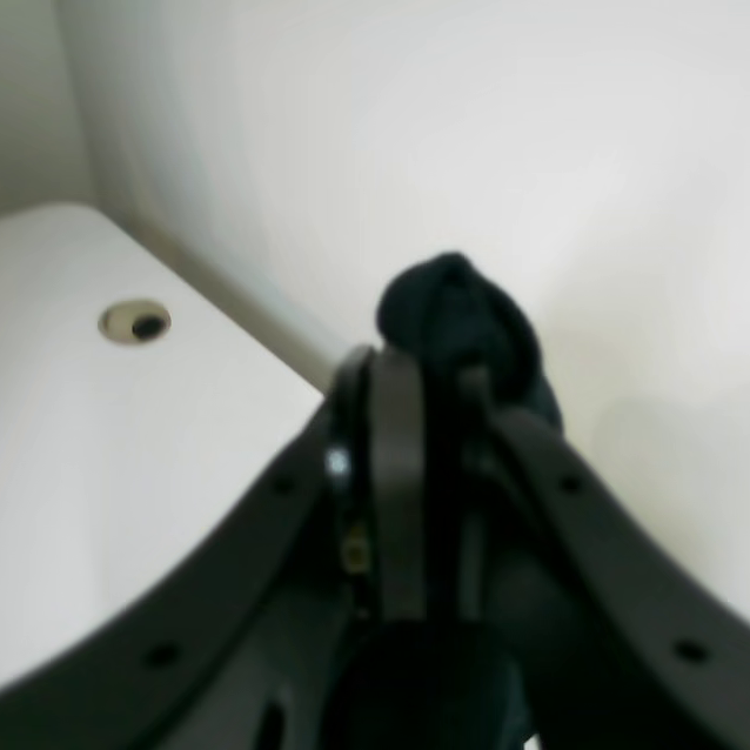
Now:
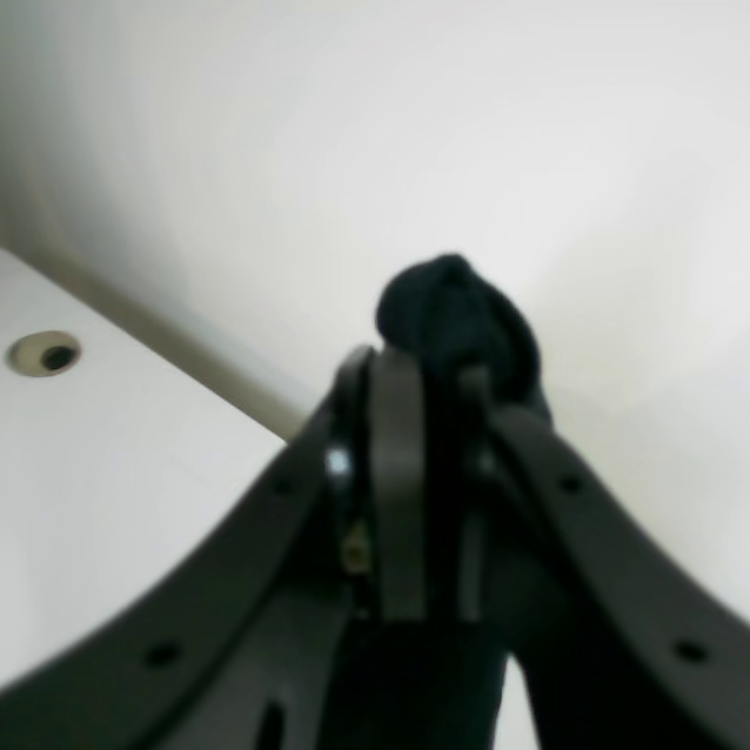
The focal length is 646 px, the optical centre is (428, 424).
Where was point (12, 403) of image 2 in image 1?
[99, 371]
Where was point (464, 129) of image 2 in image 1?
[593, 111]
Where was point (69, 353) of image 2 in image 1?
[159, 322]
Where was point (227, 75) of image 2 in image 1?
[336, 43]
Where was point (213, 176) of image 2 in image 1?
[311, 149]
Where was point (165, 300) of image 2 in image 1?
[250, 273]
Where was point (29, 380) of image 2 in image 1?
[120, 348]
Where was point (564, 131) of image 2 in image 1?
[710, 117]
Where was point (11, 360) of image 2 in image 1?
[103, 326]
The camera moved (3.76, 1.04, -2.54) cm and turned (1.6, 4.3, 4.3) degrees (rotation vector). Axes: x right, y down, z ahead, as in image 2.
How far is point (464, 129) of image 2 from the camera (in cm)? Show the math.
In image 1: (593, 111)
Lens distortion: small
Without the rotation = (593, 111) rotated by (-1.6, -4.3, -4.3) degrees = (518, 128)
Shift in x = 518 - 464 = 54 px
Pixels from centre = 518 - 428 = 90 px
Depth = (focal length · move right - pixels from centre · move ahead) / shift = (646 · 3.76 - 90 · (-2.54)) / 54 = (2428.96 - (-228.6)) / 54 = 2657.56 / 54 = 49.2 cm
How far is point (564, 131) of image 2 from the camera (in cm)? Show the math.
In image 1: (710, 117)
Lens distortion: small
Without the rotation = (710, 117) rotated by (-1.6, -4.3, -4.3) degrees = (629, 129)
Shift in x = 629 - 564 = 65 px
Pixels from centre = 629 - 428 = 201 px
Depth = (focal length · move right - pixels from centre · move ahead) / shift = (646 · 3.76 - 201 · (-2.54)) / 65 = (2428.96 - (-510.54)) / 65 = 2939.5 / 65 = 45.2 cm
